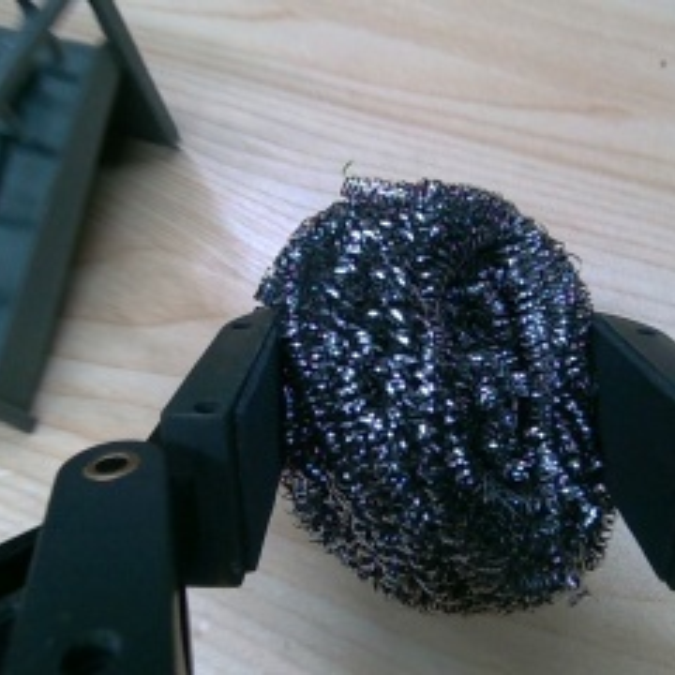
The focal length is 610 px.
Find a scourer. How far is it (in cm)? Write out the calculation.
Pixel: (423, 288)
Edges: (411, 183), (456, 611)
Size in pixels = √((456 - 411)² + (611 - 183)²) = 430 px
Physical size ≈ 7.3 cm
Depth = focal length · physical size / size in pixels = 610 · 7.3 / 430 = 10.4 cm
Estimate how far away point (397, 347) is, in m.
0.09
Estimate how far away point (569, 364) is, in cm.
9.7
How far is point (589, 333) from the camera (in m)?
0.10
